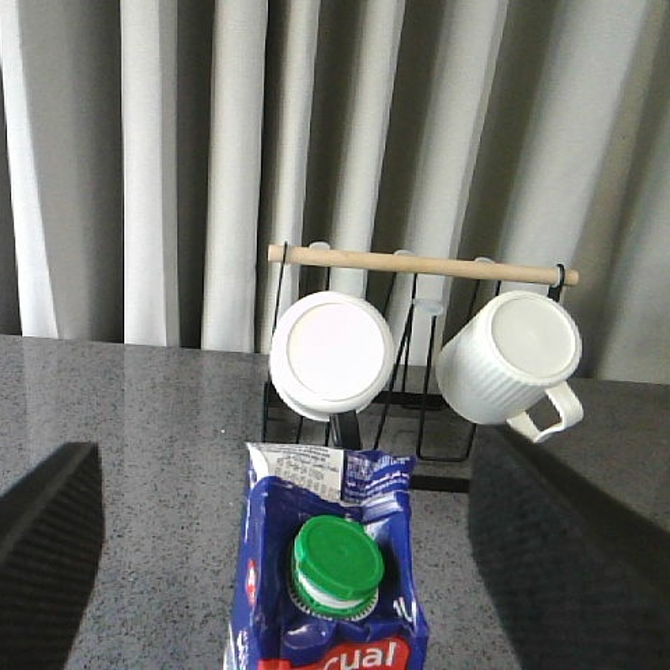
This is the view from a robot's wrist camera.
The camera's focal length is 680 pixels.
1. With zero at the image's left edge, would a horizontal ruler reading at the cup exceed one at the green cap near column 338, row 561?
yes
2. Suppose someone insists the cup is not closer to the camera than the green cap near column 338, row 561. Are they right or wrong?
right
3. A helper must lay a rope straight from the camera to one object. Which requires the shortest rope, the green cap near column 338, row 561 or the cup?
the green cap
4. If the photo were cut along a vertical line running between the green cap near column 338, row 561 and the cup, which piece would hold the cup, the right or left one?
right
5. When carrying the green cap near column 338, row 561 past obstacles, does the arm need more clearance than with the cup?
no
